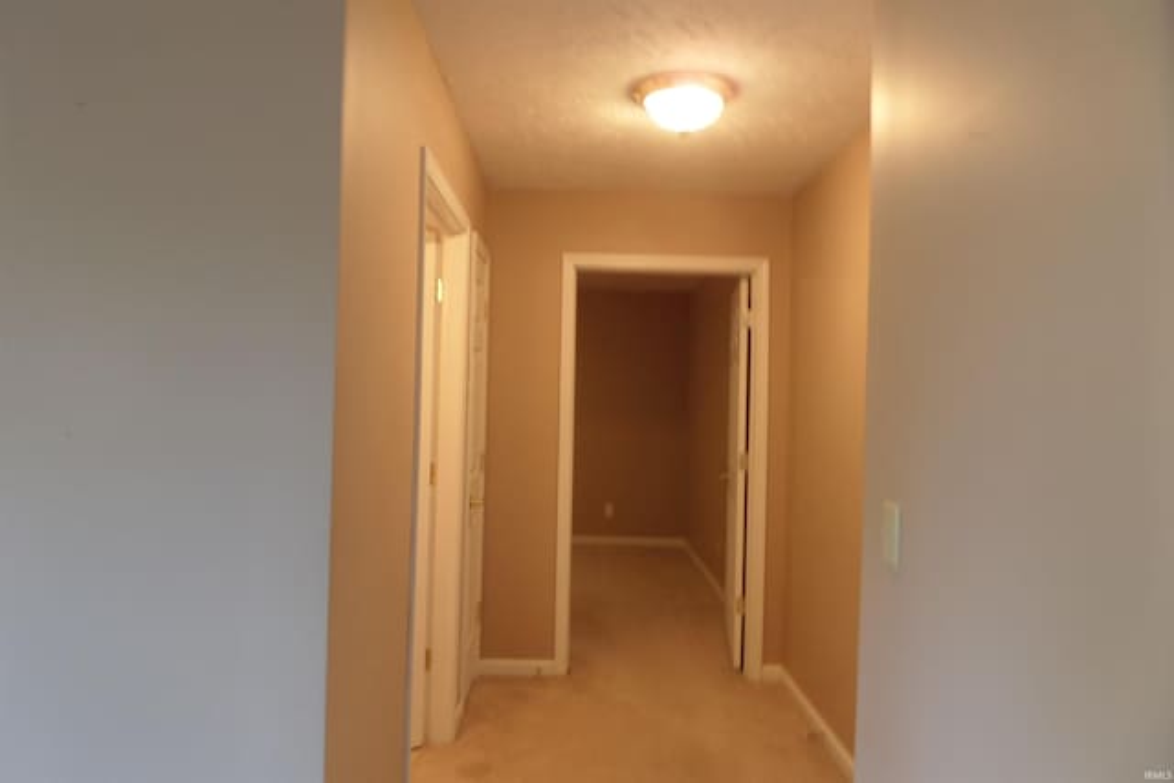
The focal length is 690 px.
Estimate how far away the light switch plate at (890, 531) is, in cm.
134.3
